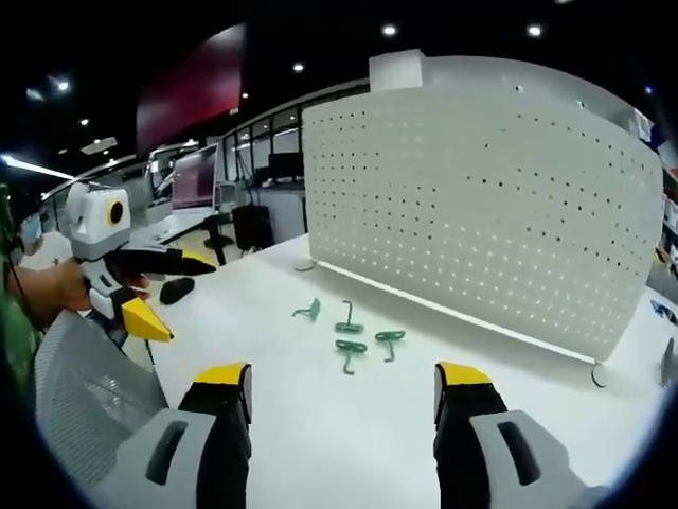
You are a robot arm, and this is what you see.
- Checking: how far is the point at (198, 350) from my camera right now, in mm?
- 279 millimeters
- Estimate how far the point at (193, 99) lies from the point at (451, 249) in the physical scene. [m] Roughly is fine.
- 0.82 meters
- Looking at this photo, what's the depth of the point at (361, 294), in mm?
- 428 millimeters
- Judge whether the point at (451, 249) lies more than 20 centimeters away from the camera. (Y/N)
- Y
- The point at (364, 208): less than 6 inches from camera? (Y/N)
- N
